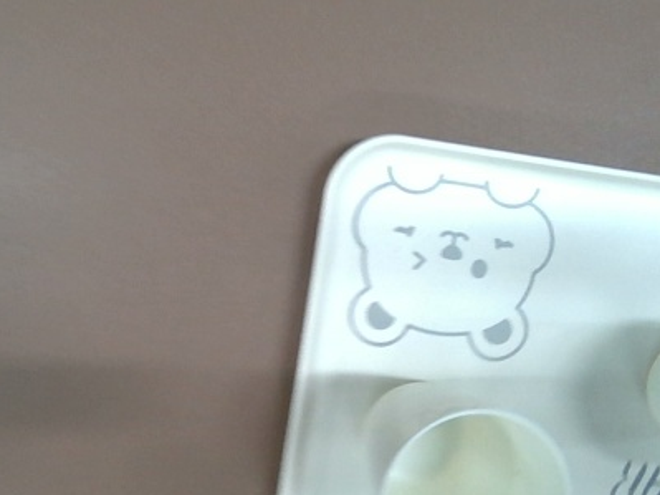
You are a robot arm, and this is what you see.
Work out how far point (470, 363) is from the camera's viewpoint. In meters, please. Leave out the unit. 0.339
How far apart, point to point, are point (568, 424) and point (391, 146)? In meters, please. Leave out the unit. 0.175
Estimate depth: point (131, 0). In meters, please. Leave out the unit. 0.307
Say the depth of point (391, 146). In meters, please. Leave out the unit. 0.321
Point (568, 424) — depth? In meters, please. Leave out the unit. 0.349
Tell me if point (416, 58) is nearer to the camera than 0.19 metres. no
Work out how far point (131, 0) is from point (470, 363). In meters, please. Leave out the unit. 0.247
